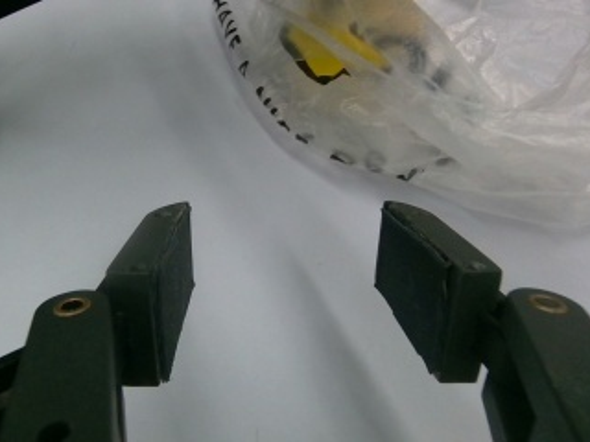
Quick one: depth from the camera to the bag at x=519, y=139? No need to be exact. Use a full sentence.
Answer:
Seen from the camera, the bag at x=519, y=139 lies at a depth of 131 millimetres.
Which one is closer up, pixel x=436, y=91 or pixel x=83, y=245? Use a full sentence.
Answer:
Out of pixel x=436, y=91 and pixel x=83, y=245, closest to the camera is pixel x=436, y=91.
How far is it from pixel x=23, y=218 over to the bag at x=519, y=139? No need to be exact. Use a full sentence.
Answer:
distance from pixel x=23, y=218 to the bag at x=519, y=139 is roughly 239 millimetres
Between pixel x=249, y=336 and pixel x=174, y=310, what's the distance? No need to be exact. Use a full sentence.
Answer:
The real-world distance between pixel x=249, y=336 and pixel x=174, y=310 is approximately 81 millimetres.
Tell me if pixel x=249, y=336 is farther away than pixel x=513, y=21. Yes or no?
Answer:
No.
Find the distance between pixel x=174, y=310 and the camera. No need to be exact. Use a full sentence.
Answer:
From the lens, pixel x=174, y=310 is about 82 millimetres away.
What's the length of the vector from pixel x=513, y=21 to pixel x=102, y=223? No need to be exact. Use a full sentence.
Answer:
The straight-line distance between pixel x=513, y=21 and pixel x=102, y=223 is 246 millimetres.
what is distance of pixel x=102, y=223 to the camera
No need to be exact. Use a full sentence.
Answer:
Pixel x=102, y=223 has a depth from the camera of 202 millimetres.
